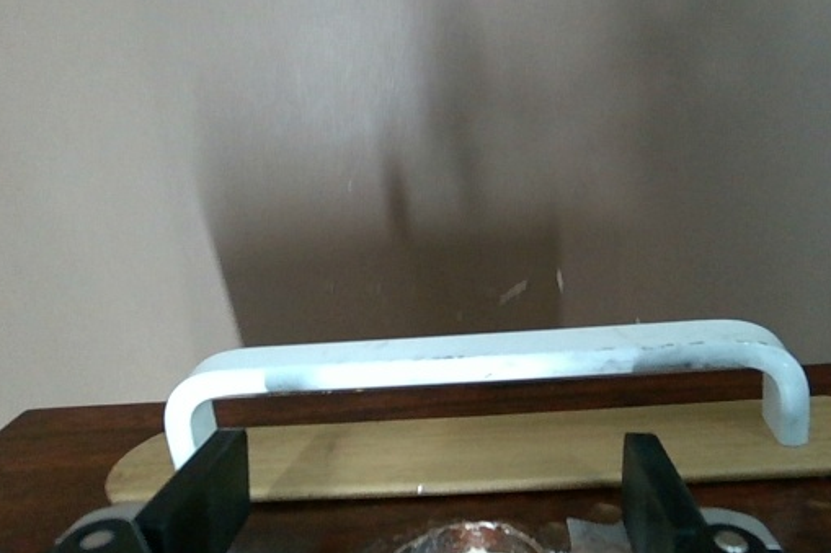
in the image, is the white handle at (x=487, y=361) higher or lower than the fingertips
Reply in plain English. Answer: The white handle at (x=487, y=361) is higher in the image.
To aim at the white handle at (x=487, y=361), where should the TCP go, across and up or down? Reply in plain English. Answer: To center the white handle at (x=487, y=361) on the tool axis, the gripper moves 1.3 cm right and 2.5 cm up.
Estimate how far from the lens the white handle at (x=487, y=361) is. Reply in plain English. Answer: The depth of the white handle at (x=487, y=361) is 15.8 cm.
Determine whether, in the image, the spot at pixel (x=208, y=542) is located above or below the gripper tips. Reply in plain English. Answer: The spot at pixel (x=208, y=542) appears below the gripper tips in the image.
